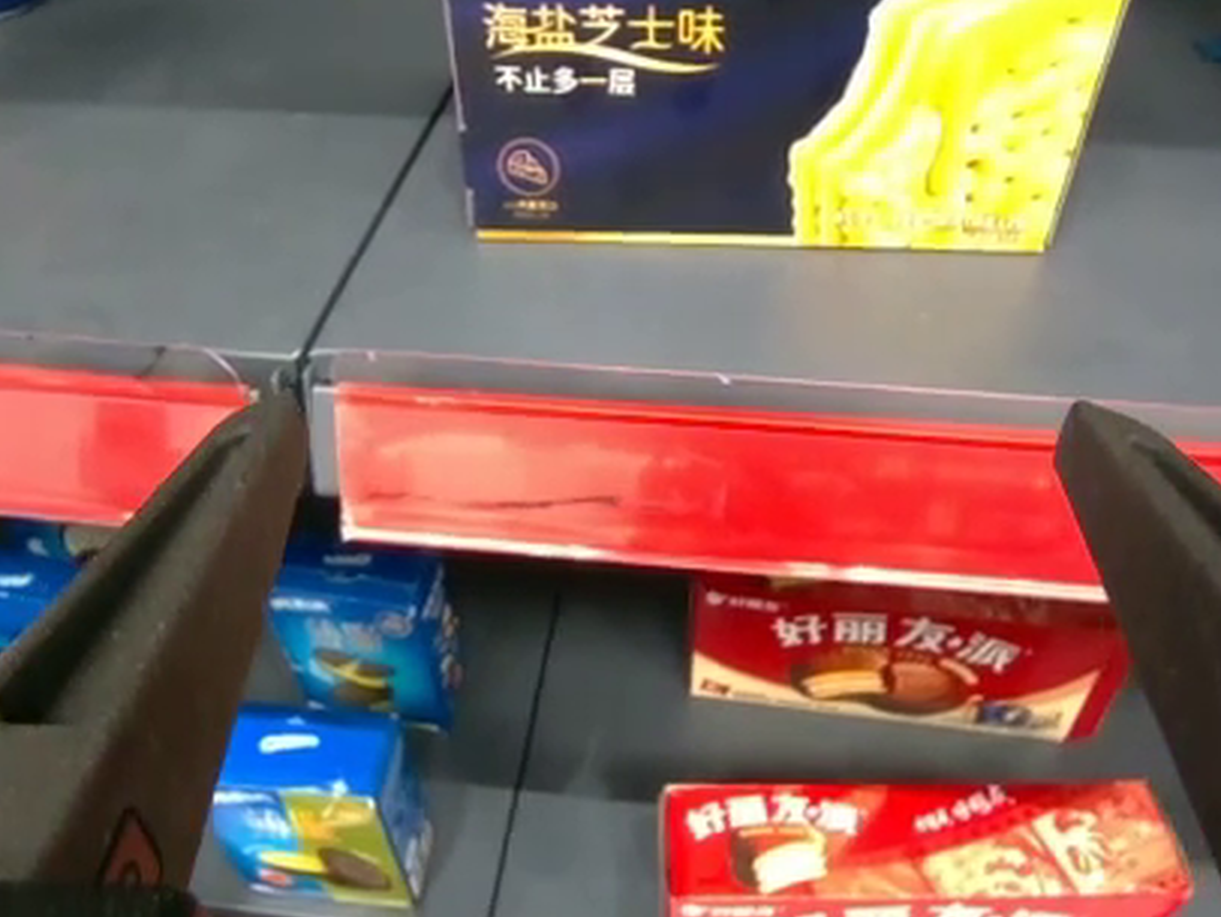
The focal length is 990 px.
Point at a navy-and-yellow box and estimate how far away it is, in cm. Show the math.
Pixel: (792, 82)
Opposite edges: (458, 85), (1096, 85)
Size in the image = 1096 - 458 = 638 px
True size ~ 18.5 cm
Distance from the camera = focal length * true size / size in the image = 990 * 18.5 / 638 = 28.7 cm
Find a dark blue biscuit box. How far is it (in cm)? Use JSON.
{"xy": [317, 819], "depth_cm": 51.9}
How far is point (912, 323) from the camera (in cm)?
28.0
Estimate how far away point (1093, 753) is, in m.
0.628
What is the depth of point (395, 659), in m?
0.583
